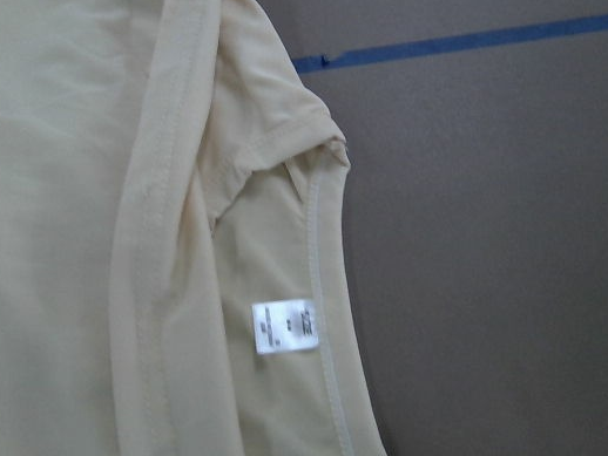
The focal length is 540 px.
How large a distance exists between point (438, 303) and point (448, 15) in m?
0.160

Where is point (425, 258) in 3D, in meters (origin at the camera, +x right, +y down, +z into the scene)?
(0.053, 0.013, 0.238)

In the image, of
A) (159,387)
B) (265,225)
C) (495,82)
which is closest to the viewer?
(159,387)

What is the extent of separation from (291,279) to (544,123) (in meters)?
0.144

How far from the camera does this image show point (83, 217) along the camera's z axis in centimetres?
23.9

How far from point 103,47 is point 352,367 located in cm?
20.5

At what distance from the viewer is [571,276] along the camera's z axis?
231 millimetres

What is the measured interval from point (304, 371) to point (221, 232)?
71 millimetres

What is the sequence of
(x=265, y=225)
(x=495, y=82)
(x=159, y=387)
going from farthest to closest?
(x=495, y=82) → (x=265, y=225) → (x=159, y=387)

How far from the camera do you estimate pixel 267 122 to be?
0.848 ft

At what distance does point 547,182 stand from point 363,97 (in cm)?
9.6

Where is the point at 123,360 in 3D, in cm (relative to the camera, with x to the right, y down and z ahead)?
(-6.9, 5.1, 20.8)

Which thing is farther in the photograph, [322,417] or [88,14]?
[88,14]

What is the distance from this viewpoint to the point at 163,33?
27.1cm

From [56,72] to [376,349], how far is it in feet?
0.683

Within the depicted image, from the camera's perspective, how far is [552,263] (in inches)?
9.19

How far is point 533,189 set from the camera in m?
0.248

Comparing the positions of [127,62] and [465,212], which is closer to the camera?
[465,212]

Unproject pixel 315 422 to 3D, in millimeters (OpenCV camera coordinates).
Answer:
(4, 74, 208)

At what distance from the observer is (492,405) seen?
8.35 inches

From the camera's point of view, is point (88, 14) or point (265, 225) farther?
point (88, 14)

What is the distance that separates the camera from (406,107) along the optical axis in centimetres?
26.9

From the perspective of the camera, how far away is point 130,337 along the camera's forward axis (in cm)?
21.2
